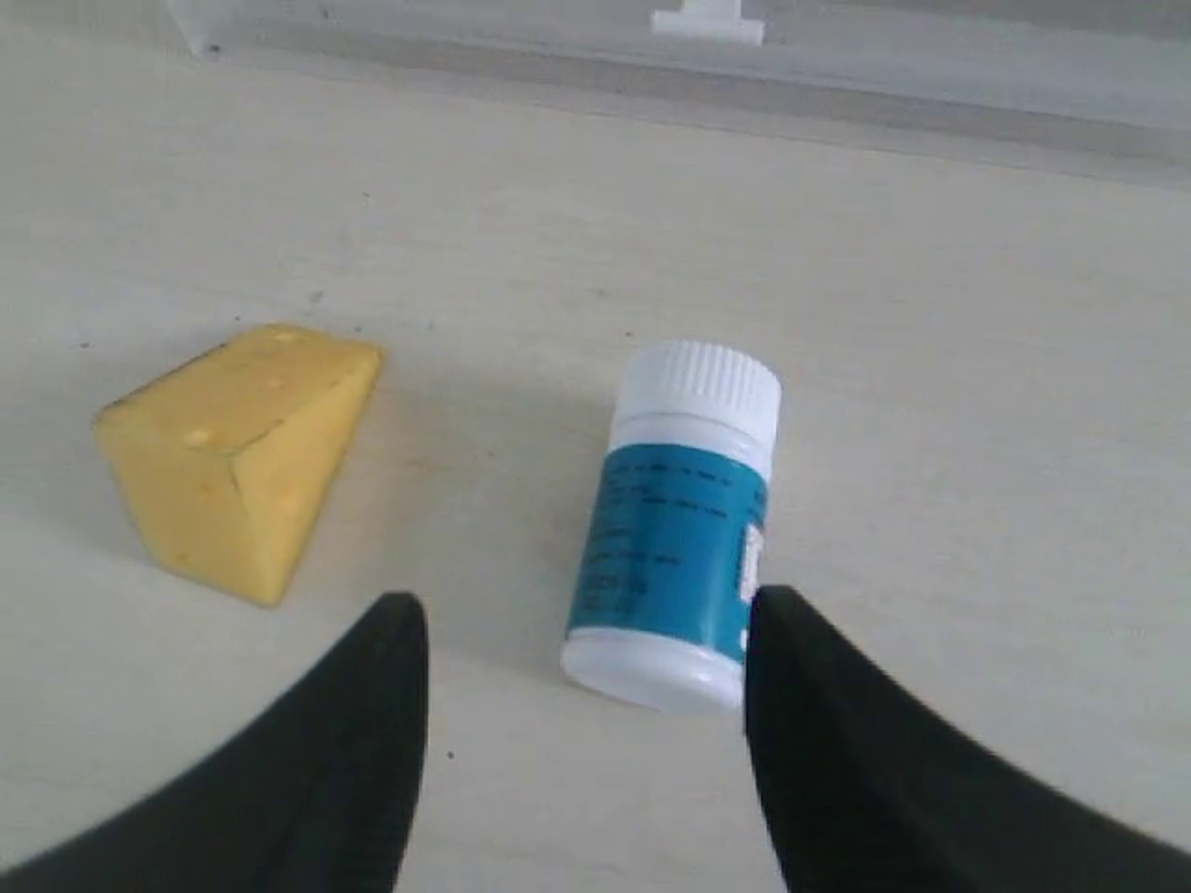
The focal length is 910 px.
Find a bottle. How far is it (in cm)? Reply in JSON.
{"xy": [667, 572], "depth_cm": 17.0}
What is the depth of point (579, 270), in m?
0.256
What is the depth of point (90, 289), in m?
0.268
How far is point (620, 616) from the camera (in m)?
0.169
